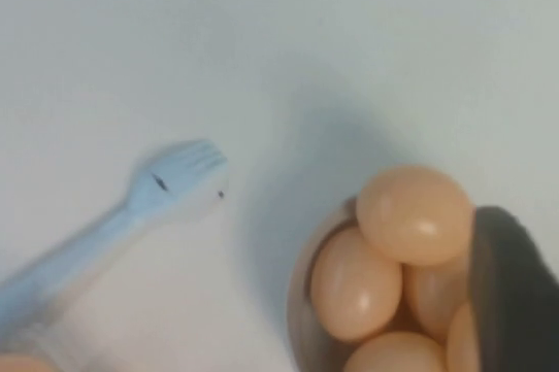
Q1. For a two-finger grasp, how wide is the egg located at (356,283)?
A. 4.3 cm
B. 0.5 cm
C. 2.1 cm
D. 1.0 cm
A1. A

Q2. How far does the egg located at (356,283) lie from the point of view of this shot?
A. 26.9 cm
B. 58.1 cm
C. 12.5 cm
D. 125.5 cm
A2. A

